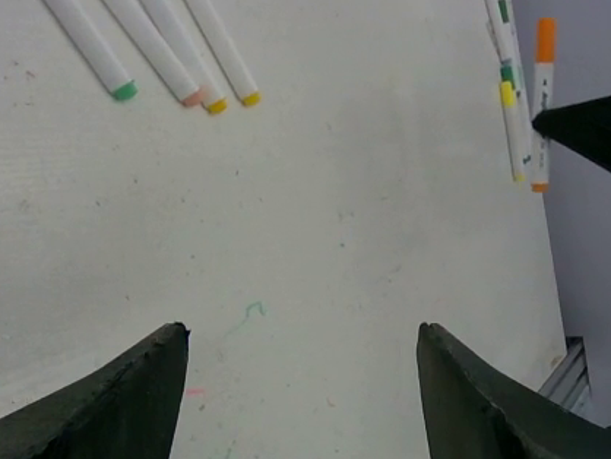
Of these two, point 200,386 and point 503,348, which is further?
point 503,348

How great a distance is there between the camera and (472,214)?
0.59m

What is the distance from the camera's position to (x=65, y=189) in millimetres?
262

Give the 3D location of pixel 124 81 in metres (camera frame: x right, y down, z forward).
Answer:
(-0.087, -0.071, 0.279)

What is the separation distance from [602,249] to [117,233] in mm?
697

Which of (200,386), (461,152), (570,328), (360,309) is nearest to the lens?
(200,386)

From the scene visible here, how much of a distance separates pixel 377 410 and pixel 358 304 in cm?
8.2

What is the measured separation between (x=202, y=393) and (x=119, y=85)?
163mm

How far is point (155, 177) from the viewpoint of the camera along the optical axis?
299mm

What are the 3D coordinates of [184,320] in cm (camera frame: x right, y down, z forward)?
(-6.3, 4.8, 30.3)

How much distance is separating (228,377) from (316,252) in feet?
0.35

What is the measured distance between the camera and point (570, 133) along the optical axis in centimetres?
38.0

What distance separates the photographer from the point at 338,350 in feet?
1.30

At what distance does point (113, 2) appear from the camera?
28.4 centimetres

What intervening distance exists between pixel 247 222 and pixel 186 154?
2.22 inches

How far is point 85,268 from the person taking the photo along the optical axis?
266 mm

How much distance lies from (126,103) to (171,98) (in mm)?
29

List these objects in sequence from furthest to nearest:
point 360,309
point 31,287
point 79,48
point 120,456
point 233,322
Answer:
point 360,309
point 233,322
point 79,48
point 31,287
point 120,456

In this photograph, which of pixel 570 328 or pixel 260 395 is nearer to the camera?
pixel 260 395

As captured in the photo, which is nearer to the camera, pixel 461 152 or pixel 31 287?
pixel 31 287

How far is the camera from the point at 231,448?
318 mm

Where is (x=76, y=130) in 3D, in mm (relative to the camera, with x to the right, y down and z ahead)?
(-105, -45, 269)

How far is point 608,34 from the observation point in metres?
0.71
